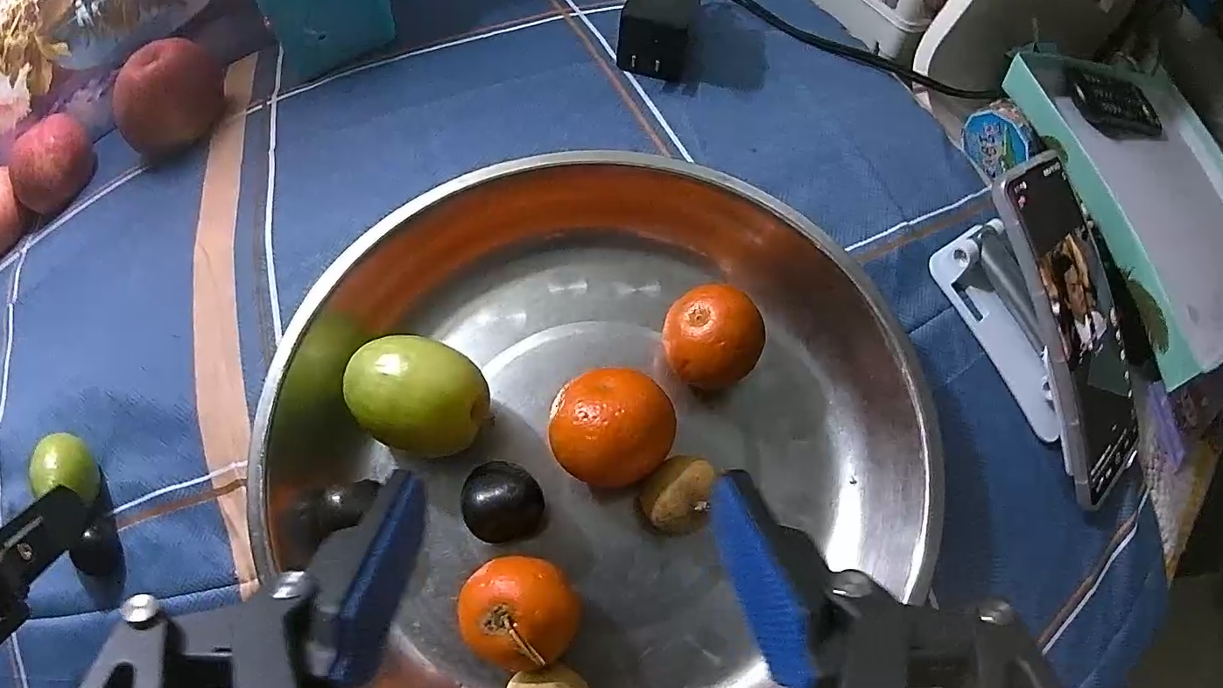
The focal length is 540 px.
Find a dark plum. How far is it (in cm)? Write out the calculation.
Pixel: (502, 501)
Opposite edges: (460, 510), (544, 493)
Span in the image = sqrt((544 - 460)**2 + (510 - 493)**2) = 86 px
True span ~ 2.7 cm
Distance = focal length * true span / span in the image = 540 * 2.7 / 86 = 17.0 cm
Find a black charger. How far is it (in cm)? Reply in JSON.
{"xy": [659, 24], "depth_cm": 23.8}
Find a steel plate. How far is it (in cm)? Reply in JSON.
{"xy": [873, 299], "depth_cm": 17.3}
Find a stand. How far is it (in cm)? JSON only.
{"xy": [1002, 334], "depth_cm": 19.8}
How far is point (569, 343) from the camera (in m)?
0.204
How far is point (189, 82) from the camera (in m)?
0.234
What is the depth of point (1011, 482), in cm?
17.1
